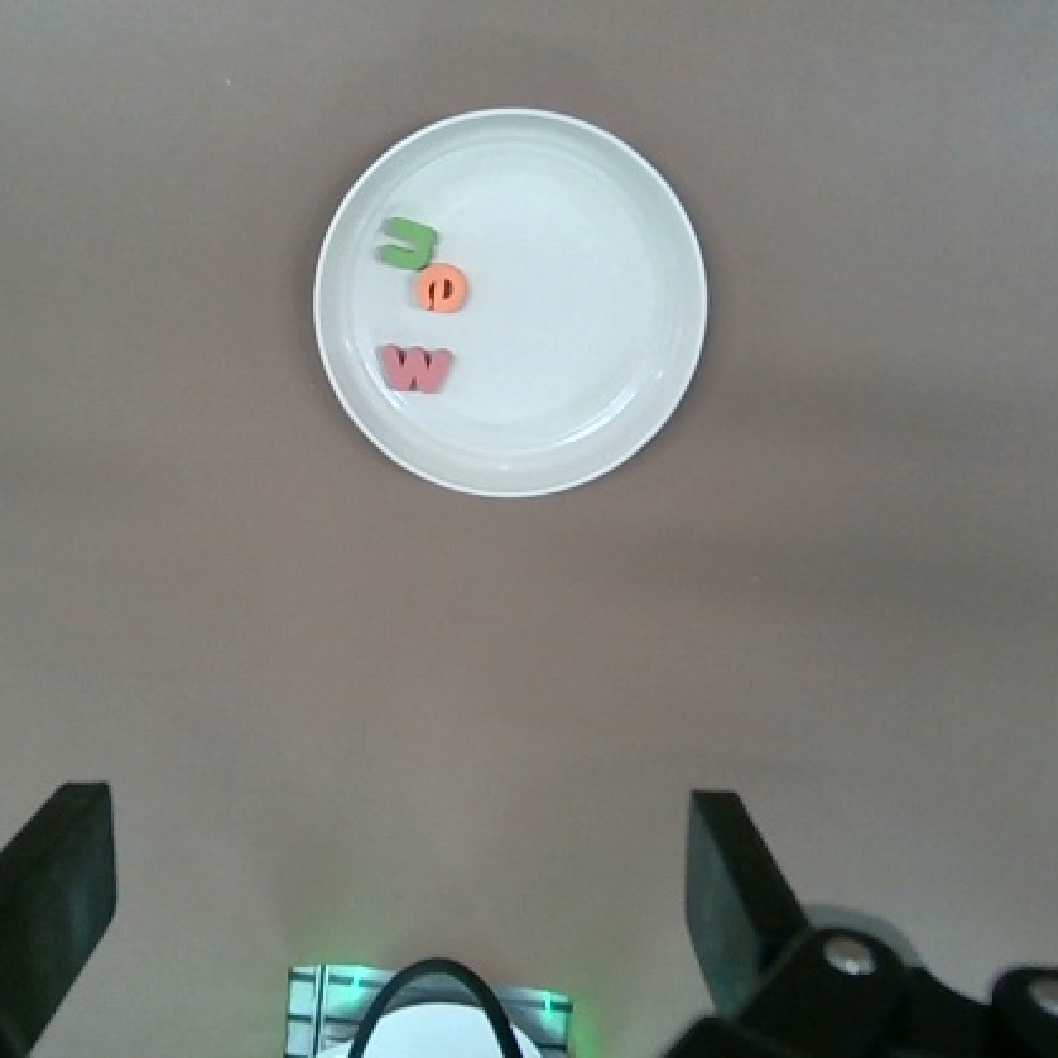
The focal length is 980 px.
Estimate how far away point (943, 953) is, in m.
0.643
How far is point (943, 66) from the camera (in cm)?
47.3
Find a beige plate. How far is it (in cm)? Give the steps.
Pixel: (569, 390)
Opposite edges: (314, 304), (708, 304)
Apparent span = 708 - 314 = 394 px
Physical span: about 20.0 cm
Depth = focal length * physical span / apparent span = 980 * 20.0 / 394 = 49.7 cm
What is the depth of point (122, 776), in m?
0.625
